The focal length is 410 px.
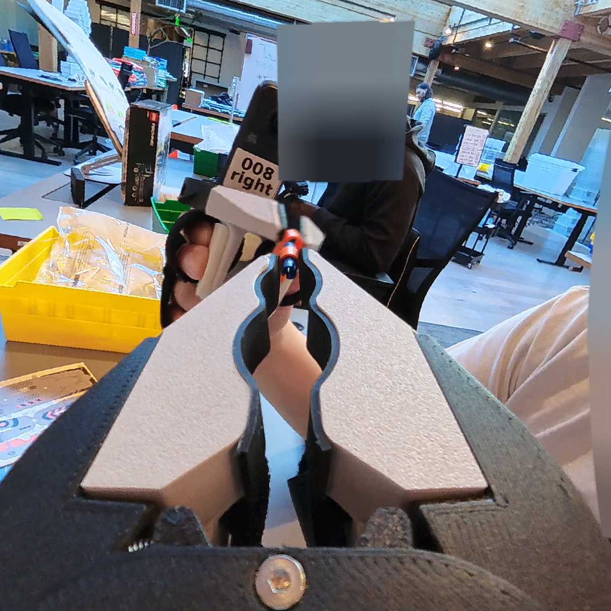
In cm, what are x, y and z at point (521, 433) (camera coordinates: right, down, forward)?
(3.8, 2.2, 7.4)

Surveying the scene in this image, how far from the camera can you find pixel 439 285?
351.0 centimetres

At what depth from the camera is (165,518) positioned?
0.197ft

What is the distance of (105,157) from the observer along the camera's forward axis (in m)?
1.438

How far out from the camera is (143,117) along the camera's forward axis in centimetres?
104.7

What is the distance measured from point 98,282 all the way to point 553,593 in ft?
2.170

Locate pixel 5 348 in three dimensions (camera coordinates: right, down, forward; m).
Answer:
(-0.406, 0.056, 0.548)

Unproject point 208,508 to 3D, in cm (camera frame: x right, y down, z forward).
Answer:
(-1.7, 3.4, 7.1)

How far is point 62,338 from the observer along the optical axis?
0.573 metres

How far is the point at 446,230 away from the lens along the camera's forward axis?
1381mm

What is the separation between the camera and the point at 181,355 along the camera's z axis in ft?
0.294

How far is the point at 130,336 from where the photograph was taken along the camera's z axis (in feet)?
1.924

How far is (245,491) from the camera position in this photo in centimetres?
7.9
